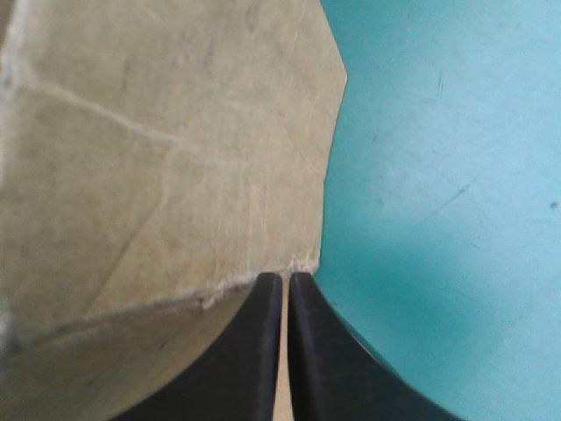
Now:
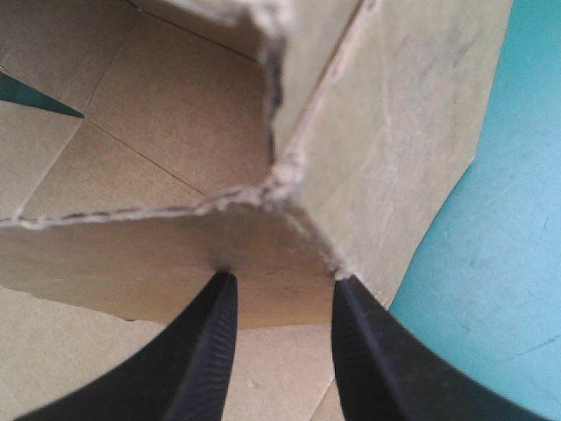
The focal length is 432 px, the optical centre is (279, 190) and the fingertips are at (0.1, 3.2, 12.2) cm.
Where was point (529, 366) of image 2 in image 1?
[444, 221]
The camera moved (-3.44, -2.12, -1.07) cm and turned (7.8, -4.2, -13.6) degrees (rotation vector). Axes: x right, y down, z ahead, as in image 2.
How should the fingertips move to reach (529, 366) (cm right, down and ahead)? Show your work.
Match in image 1: (444, 221)
Lens distortion: small
With the camera's turn undone = (444, 221) rotated by (-7.8, 4.2, 13.6) degrees = (466, 327)
Parallax in x = 466 - 529 = -63 px
Pixels from centre = 466 - 279 = 187 px
Depth = (focal length × move right - pixels from centre × move ahead) / parallax = (432 × (-3.44) - 187 × (-1.07)) / (-63) = (-1486.08 - (-200.09)) / (-63) = -1285.99 / (-63) = 20.4 cm
Right of the camera ≈ 11.6 cm
Down from the camera ≈ 8.3 cm
Offset = (right, down, depth) - fingertips = (11.6, 8.3, 20.4) - (0.1, 3.2, 12.2) = (11.5, 5.1, 8.2) cm
Would the fingertips close on that exact spot? no
